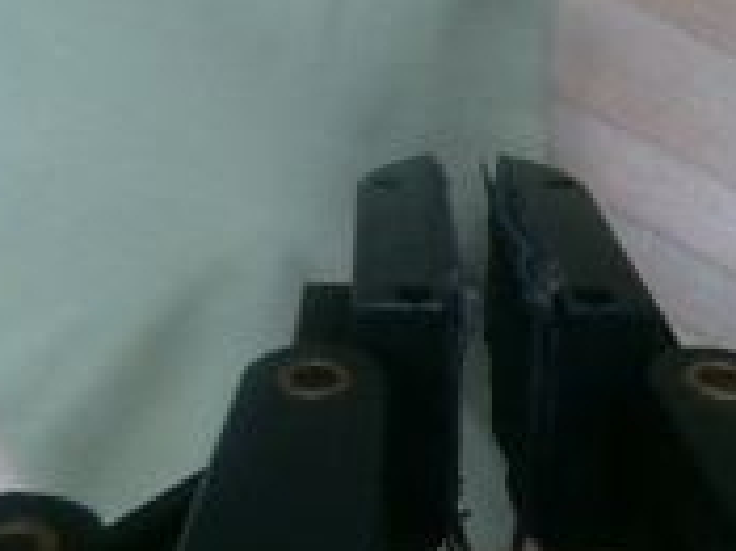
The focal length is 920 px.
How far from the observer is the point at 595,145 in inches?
5.23

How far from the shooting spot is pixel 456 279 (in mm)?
80

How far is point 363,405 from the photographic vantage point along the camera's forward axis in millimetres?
69

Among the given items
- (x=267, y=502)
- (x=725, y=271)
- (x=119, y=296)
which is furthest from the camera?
(x=725, y=271)

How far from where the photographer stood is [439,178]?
9.4 centimetres

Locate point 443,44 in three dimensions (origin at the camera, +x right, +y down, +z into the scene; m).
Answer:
(0.009, -0.028, 0.108)

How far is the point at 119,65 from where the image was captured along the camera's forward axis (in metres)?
0.113

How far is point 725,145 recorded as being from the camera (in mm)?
133

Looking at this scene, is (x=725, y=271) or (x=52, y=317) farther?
(x=725, y=271)

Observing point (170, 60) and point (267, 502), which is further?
point (170, 60)

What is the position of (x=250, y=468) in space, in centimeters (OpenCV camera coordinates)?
(-0.8, 1.3, 6.2)

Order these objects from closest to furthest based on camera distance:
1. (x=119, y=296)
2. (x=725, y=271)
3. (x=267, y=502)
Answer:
1. (x=267, y=502)
2. (x=119, y=296)
3. (x=725, y=271)

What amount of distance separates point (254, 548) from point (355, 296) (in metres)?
0.026

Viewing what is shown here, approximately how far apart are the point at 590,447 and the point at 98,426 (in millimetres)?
53

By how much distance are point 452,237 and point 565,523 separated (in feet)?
0.088

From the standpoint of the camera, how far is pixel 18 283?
0.347 ft

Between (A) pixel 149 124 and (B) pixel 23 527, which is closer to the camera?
(B) pixel 23 527

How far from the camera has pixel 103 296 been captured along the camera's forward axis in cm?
10.4

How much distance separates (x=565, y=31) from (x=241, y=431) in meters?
0.093

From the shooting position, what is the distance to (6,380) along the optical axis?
0.343 feet

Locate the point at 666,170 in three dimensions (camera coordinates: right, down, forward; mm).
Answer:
(44, -16, 132)

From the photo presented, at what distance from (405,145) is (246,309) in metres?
0.027

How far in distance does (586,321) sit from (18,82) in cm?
7.8
